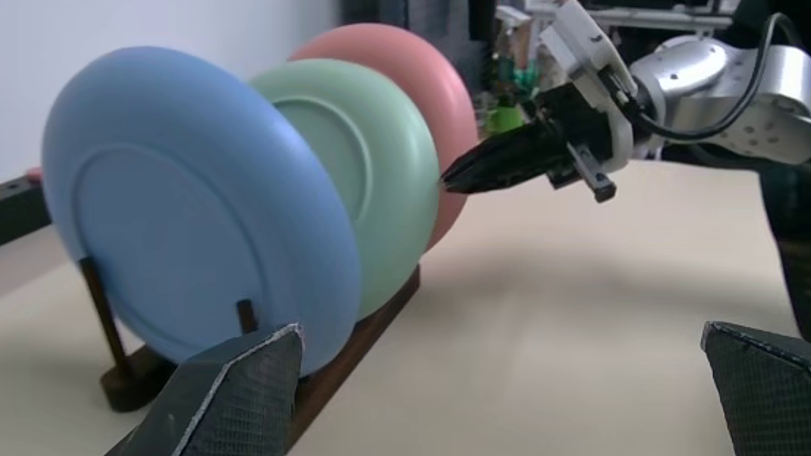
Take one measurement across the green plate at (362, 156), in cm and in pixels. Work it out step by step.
Actual size ≈ 13.8 cm
Edge pixels: (318, 61), (414, 267)
Apparent size = √((414 − 318)² + (267 − 61)²) = 227 px
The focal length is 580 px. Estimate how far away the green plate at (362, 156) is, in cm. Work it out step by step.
Distance = focal length × actual size / apparent size = 580 × 13.8 / 227 = 35.3 cm
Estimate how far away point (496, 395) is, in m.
0.361
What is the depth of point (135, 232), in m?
0.275
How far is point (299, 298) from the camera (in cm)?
26.4
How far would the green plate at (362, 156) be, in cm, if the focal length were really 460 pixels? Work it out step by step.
Distance = focal length × actual size / apparent size = 460 × 13.8 / 227 = 28.0 cm
